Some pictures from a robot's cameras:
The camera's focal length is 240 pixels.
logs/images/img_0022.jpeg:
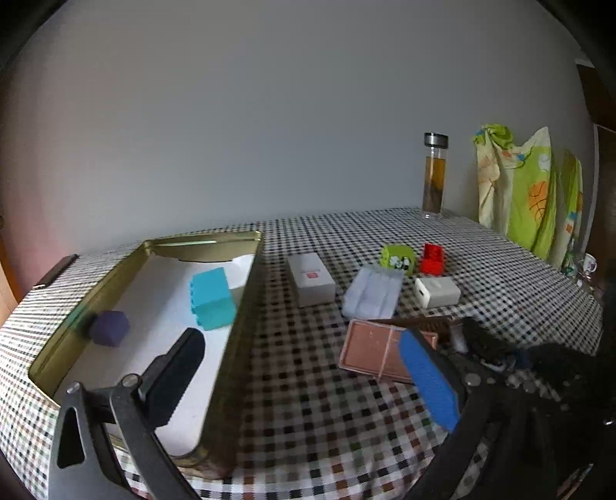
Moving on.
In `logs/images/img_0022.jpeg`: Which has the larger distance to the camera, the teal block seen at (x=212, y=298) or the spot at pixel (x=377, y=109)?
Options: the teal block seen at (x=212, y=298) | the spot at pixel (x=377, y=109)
the spot at pixel (x=377, y=109)
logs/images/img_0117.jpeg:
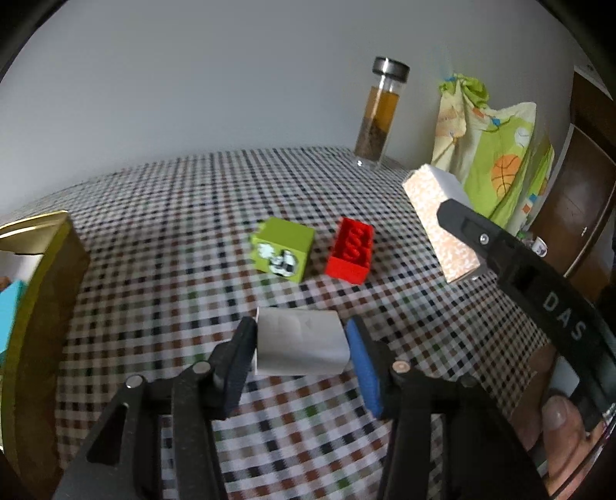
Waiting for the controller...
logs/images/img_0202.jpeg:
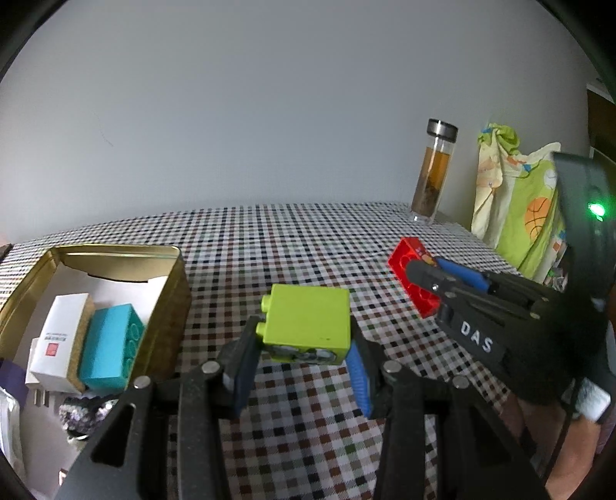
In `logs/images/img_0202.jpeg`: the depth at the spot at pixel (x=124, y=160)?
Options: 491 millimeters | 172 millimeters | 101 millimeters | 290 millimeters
290 millimeters
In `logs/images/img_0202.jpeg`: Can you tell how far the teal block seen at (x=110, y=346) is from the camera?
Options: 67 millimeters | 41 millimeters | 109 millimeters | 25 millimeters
109 millimeters
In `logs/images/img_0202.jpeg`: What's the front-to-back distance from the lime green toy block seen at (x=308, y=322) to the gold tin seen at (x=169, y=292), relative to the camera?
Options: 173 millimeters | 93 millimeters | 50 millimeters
50 millimeters
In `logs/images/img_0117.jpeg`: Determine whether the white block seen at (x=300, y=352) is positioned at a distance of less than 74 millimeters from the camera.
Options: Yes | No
No
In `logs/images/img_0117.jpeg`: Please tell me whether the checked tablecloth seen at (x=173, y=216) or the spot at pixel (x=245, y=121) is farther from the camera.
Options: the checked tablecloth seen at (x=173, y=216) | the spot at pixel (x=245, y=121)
the spot at pixel (x=245, y=121)
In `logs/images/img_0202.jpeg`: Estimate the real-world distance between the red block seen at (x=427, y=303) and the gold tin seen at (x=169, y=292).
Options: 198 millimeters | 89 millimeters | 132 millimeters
198 millimeters
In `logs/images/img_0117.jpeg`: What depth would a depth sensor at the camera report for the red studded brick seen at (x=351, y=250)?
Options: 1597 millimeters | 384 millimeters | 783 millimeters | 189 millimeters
189 millimeters
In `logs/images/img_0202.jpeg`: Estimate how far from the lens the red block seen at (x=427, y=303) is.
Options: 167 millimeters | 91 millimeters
167 millimeters
